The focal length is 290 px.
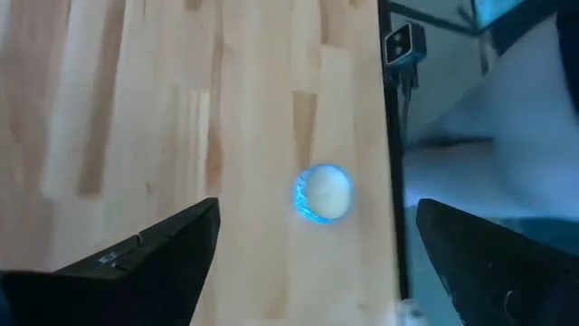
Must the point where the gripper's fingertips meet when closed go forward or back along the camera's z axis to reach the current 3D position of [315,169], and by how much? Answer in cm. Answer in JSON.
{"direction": "forward", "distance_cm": 19.3}

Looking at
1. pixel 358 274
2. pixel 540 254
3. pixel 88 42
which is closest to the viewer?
pixel 540 254

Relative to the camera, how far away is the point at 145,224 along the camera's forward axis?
0.871ft

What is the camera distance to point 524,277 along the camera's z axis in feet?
0.206

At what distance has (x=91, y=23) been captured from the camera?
0.283 m

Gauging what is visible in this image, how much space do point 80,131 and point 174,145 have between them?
3.12 inches

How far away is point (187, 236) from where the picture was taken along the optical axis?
8.2cm

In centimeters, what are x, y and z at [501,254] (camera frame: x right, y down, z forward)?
(5.0, 2.1, 6.8)

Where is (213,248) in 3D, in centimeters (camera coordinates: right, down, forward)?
(-2.7, 2.9, 10.2)

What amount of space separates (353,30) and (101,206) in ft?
1.208

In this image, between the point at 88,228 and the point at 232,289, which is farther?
the point at 232,289

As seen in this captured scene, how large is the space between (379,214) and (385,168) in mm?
59

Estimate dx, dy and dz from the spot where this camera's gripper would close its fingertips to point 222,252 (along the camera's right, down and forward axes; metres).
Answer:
(-0.077, 0.065, 0.175)

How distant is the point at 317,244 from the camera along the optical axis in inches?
12.69

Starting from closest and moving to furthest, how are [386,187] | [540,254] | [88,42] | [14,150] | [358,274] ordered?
[540,254] → [14,150] → [88,42] → [358,274] → [386,187]

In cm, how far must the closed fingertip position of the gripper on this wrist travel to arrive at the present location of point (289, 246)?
21.2

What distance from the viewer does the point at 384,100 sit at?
1.311 feet

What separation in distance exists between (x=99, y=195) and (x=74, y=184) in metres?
0.022

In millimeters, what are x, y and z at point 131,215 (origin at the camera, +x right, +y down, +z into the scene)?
(-144, 45, 263)

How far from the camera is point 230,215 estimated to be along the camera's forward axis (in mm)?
294

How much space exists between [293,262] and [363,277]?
8.8 cm

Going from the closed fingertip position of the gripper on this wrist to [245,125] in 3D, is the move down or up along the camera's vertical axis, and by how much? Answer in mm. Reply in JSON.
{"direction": "up", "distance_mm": 63}

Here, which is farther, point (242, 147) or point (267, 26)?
point (267, 26)

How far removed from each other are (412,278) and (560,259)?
0.330 m

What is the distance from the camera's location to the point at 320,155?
346 millimetres

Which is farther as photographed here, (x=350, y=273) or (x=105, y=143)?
(x=350, y=273)

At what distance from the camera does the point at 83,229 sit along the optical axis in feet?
0.812
